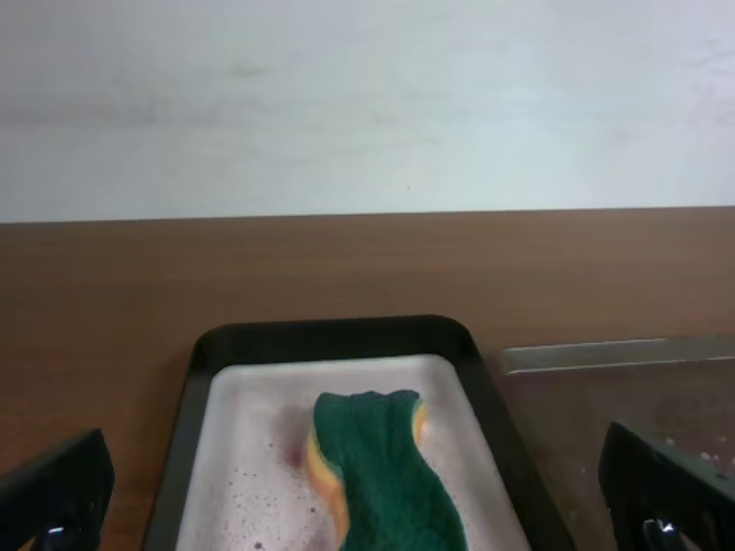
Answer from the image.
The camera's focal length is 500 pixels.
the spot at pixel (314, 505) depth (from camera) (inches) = 10.4
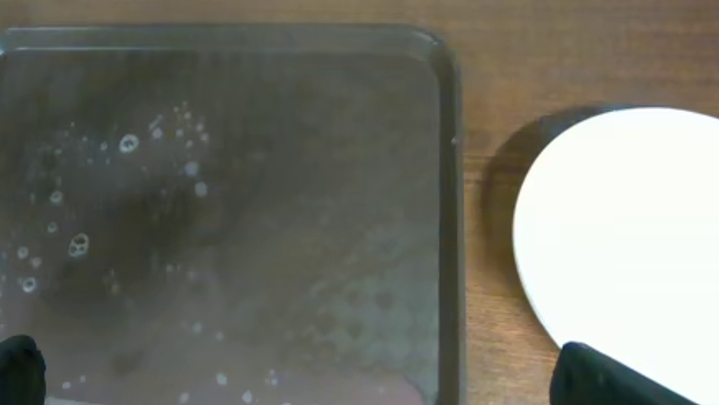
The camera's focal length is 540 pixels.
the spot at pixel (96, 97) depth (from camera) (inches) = 15.8
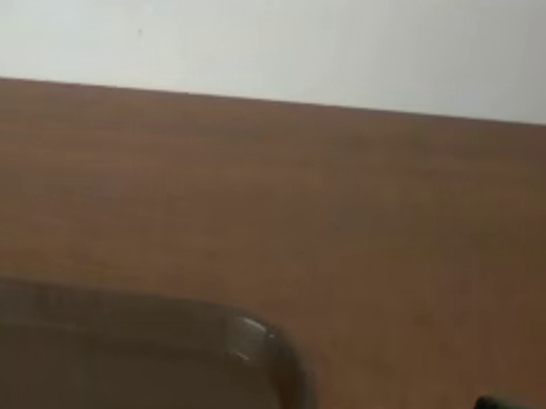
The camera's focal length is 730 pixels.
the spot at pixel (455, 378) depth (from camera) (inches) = 14.9
